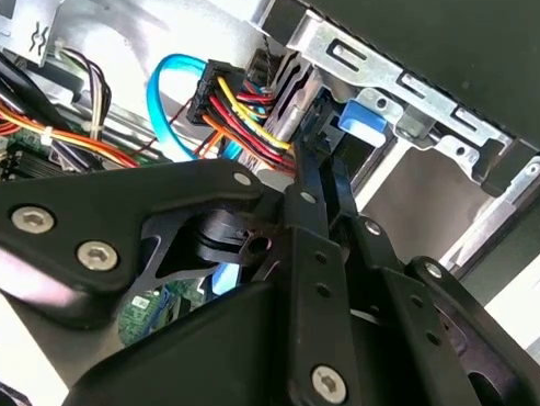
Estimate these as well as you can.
At what distance from the camera does pixel <526, 159> appear? Round it. roughly 15 cm
Pixel <44, 382> and pixel <14, 33>: which one is nearer to the camera? pixel <44, 382>
Which one is closer up, pixel <444, 116> or pixel <261, 365>? pixel <261, 365>
What's the depth of pixel <515, 394> in this frame? Round it. roughly 9 cm
distance camera pixel <406, 313>
Round it. roughly 9 cm
What distance is there between pixel <515, 394> and pixel <261, 365>? Round it. roughly 6 cm
